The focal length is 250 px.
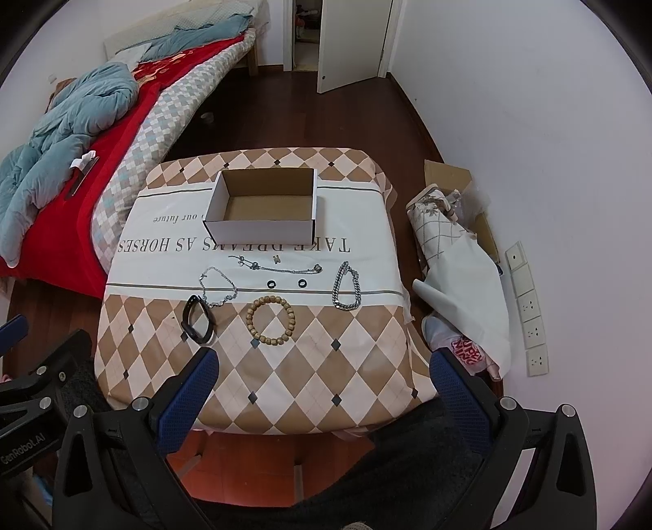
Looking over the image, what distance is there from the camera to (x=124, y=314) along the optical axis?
1.160 feet

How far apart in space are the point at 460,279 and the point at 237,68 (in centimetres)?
242.8

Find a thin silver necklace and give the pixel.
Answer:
(218, 288)

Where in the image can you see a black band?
[198,320]

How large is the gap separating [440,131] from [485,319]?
105.9cm

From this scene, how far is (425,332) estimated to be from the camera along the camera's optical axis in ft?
2.655

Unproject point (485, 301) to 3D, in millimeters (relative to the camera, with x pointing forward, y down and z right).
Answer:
(665, 76, 503)

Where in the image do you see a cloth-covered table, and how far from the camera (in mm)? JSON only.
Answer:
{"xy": [326, 375], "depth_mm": 348}

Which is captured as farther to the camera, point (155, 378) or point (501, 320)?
point (501, 320)

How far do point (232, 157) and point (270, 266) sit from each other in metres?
0.316

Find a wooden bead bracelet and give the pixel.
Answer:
[271,320]

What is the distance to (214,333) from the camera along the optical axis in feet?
1.186

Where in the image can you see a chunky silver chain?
(346,285)

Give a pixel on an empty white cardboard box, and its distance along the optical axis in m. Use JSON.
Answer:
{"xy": [261, 235], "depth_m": 0.402}

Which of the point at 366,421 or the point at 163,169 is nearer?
the point at 366,421

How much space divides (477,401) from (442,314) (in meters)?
0.726

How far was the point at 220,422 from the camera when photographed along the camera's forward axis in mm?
306

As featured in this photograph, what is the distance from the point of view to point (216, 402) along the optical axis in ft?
1.039

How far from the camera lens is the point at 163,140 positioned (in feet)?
1.920

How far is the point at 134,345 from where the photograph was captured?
33.4 cm

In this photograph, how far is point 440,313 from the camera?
2.379 ft

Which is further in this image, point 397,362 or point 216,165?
point 216,165

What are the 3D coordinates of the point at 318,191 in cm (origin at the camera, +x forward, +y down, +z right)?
(48.9, -17.4, -1.2)
